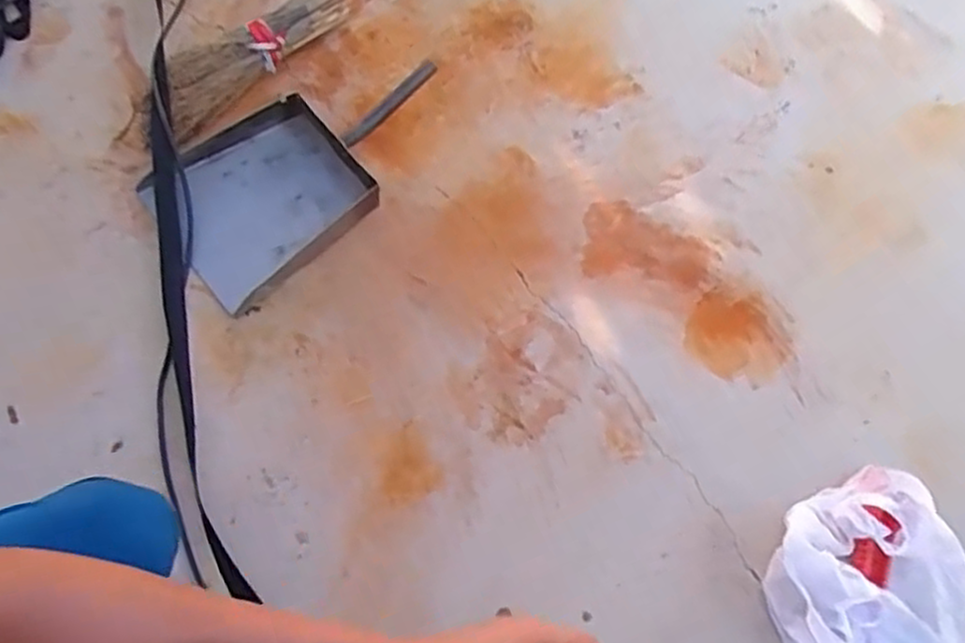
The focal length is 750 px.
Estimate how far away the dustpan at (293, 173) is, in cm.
96.6
